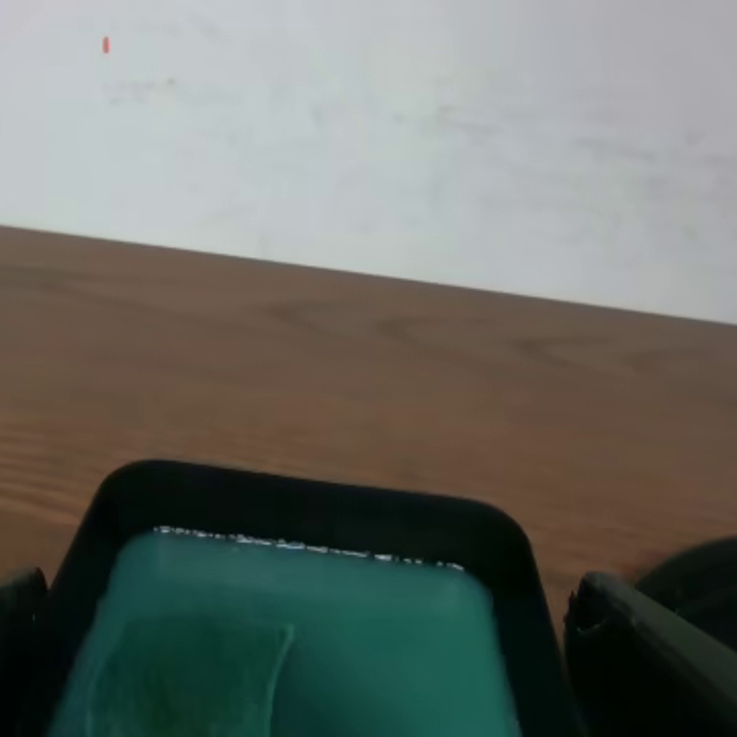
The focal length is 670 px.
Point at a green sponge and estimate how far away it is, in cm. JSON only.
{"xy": [191, 668], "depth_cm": 24.6}
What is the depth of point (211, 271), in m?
0.576
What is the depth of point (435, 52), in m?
0.512
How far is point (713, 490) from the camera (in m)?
0.404
